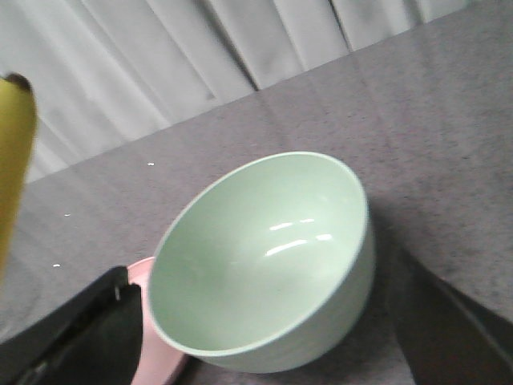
Query: Does the extended centerline of the gripper come within 50 millimetres of the banana at pixel (x=18, y=119)? Yes or no?
Result: No
Query: How long is a straight line from the fingertips to the bowl at pixel (x=262, y=273) (mm)? Digits only.
Result: 291
Query: How far do the fingertips need to slide left or right to match up with the plate at pixel (x=161, y=364) (mm)? Digits only. Count right as positive.
Result: -96
Query: 40 millimetres forward along the gripper axis — would that still leave it short of the banana at pixel (x=18, y=119)? Yes or no?
Result: Yes
